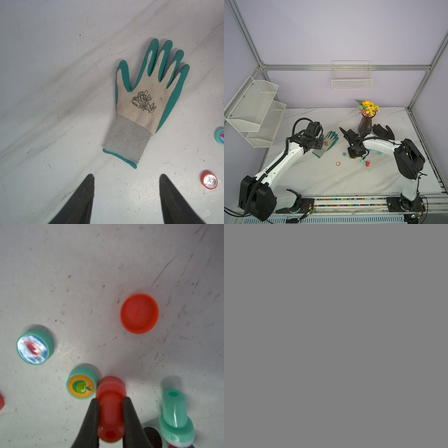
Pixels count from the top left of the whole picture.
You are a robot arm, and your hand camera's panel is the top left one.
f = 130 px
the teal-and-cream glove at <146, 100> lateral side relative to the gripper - Right.
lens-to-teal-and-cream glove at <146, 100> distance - 23.7cm.
